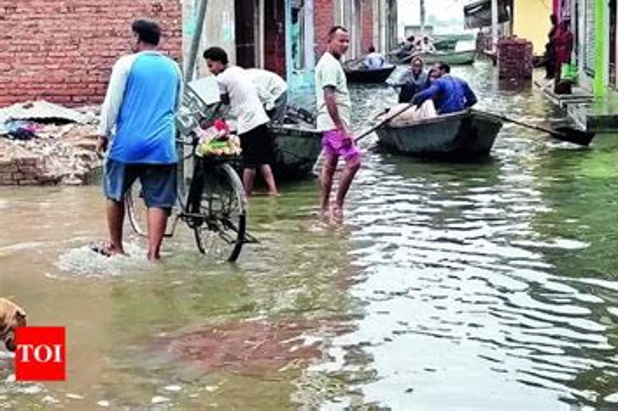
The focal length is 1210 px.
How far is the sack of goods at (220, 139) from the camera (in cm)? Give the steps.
Edges: (195, 149), (241, 149)
Physical size ≈ 34.7 cm
Apparent size = 241 - 195 = 46 px
Depth = focal length × physical size / apparent size = 1210 × 34.7 / 46 = 912.8 cm
